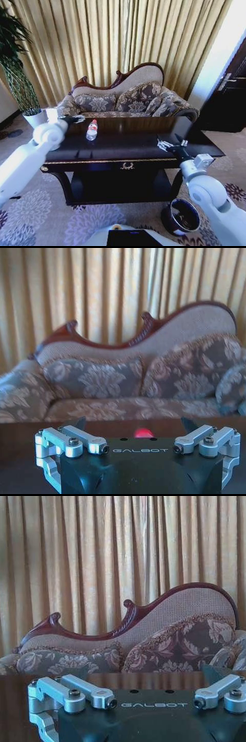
Which is nearer to us in this shot, the spot at pixel (33, 537) or the spot at pixel (17, 722)?
The spot at pixel (17, 722)
Which is nearer to us in this shot, the spot at pixel (165, 600) or the spot at pixel (225, 499)?
The spot at pixel (165, 600)
the camera and the spot at pixel (109, 538) more than 20 feet apart? True or false?
False
Estimate depth: the spot at pixel (195, 504). Roughly is fine.
Approx. 7 feet
Estimate, in the real 3D scene, the distance from the spot at pixel (225, 499) to the spot at pixel (99, 616). Roughly is fine.
Approx. 5 feet
What's the straight distance from the spot at pixel (195, 504) over to the spot at pixel (17, 722)? Roughly is fine.
Approx. 8 feet
Please verify whether the lens is less than 20 feet from the spot at pixel (99, 616). True or false?
True
